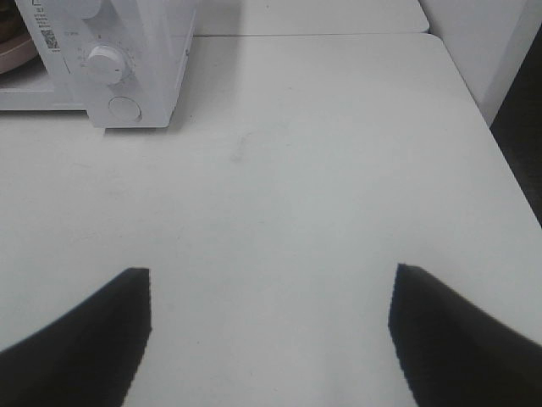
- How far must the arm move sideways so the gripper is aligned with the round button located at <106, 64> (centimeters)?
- Left: 16.1cm
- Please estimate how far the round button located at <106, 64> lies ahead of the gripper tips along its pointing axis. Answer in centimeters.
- 35.5cm
